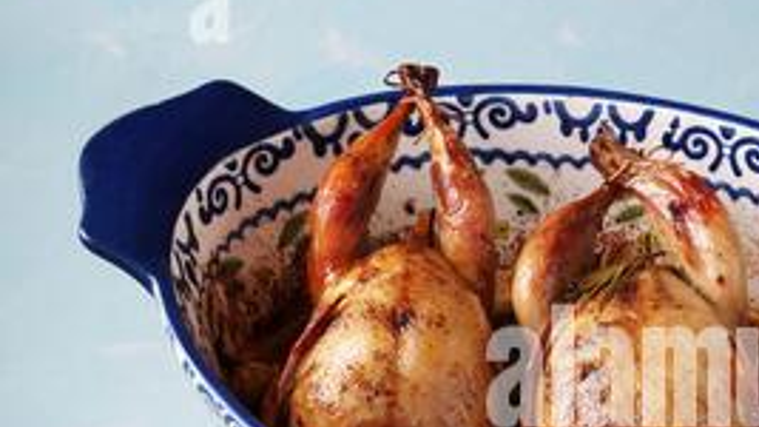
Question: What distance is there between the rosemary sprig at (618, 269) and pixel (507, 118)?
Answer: 10.9 cm

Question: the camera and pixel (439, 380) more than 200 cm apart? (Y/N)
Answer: N

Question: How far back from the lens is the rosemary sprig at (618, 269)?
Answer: 93.1 cm

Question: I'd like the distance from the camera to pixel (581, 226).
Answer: 94.4 cm

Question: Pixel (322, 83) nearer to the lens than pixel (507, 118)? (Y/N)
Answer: N

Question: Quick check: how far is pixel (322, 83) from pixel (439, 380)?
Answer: 32.0 cm

